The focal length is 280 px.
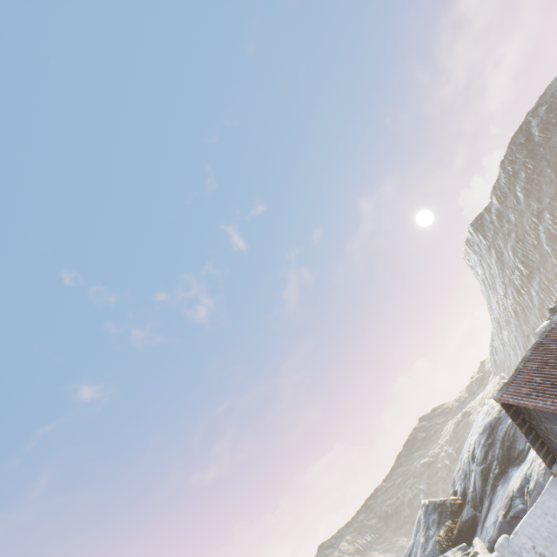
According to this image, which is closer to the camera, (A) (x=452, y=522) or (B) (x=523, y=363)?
(B) (x=523, y=363)

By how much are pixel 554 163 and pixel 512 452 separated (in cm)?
9076

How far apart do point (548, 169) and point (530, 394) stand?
328ft

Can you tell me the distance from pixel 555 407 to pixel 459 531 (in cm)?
2032

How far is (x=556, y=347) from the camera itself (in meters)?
13.0

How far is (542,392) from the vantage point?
11430 millimetres

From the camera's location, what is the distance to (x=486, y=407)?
95.6 ft

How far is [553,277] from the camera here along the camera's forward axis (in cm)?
7625

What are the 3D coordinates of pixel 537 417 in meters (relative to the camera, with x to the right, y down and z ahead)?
(11.33, 6.07, 12.19)

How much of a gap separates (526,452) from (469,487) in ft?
23.2

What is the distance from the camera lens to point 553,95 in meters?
78.4

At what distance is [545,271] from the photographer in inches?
3125

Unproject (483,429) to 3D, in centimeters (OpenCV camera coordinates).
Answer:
(1943, 1432, 2641)

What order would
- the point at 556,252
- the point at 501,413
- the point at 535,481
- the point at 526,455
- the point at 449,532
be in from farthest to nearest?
the point at 556,252
the point at 501,413
the point at 449,532
the point at 526,455
the point at 535,481

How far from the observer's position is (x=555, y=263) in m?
75.6

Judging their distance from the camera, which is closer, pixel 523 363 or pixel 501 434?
pixel 523 363

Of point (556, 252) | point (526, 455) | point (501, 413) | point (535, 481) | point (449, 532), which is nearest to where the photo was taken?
point (535, 481)

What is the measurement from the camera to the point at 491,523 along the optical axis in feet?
65.3

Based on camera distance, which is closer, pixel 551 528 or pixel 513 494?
pixel 551 528

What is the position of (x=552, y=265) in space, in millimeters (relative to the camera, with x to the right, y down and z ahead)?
(75492, -3481, 76812)

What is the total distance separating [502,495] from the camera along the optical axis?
20406mm

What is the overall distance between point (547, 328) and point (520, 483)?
1249 centimetres

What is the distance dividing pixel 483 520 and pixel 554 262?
274 feet
